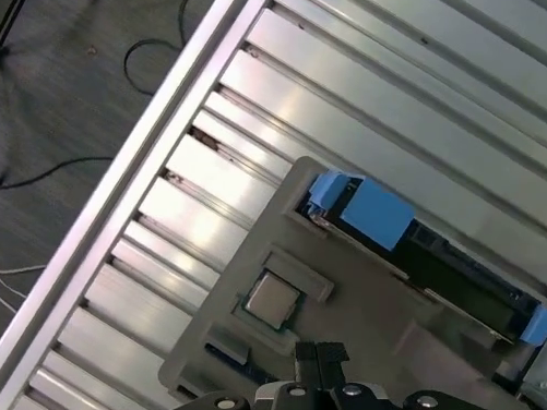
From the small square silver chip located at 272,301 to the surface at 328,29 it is 21.8 cm.
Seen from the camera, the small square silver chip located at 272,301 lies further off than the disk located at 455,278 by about 13.9 cm.
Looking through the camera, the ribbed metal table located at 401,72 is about 34.1 cm away.
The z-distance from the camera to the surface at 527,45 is 33.9 cm.
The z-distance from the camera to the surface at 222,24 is 34.4 cm.
